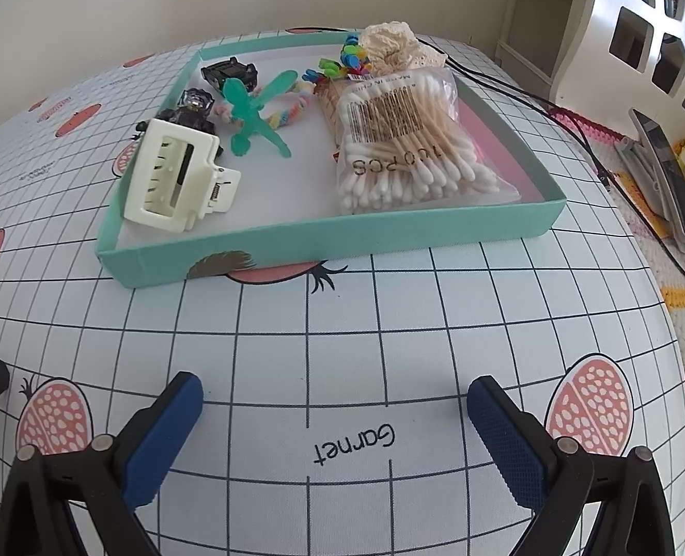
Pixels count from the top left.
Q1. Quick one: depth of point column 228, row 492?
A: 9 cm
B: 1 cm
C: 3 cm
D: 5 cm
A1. A: 9 cm

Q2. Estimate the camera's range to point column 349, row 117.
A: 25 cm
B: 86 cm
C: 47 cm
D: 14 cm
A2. D: 14 cm

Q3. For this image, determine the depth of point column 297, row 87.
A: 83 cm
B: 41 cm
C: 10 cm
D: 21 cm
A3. D: 21 cm

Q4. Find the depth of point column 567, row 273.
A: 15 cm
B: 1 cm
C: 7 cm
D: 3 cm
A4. A: 15 cm

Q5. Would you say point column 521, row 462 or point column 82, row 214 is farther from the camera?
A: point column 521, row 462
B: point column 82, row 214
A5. B: point column 82, row 214

